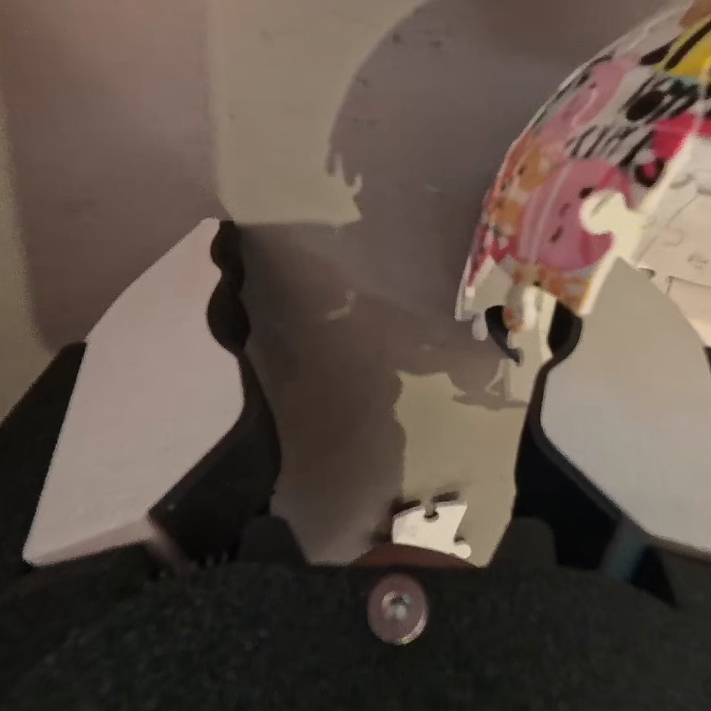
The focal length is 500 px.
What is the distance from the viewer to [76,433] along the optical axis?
7.7 centimetres

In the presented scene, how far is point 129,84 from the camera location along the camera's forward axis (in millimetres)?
123

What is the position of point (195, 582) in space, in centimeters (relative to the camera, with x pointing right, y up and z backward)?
(-1.6, -2.2, -5.8)

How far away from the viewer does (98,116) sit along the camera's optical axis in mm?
126

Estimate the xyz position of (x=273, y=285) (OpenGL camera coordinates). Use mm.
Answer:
(-24, 22, -148)

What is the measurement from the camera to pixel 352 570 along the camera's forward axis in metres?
0.057

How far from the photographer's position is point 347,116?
0.129 metres

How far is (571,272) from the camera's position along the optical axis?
60 millimetres

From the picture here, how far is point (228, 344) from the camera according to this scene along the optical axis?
10.1 cm

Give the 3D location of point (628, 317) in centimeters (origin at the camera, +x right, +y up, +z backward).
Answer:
(5.1, 0.7, -8.8)

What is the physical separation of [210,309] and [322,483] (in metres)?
0.096

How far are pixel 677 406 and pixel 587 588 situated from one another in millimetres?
36

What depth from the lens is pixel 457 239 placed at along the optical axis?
0.474 ft

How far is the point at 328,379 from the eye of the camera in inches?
6.34
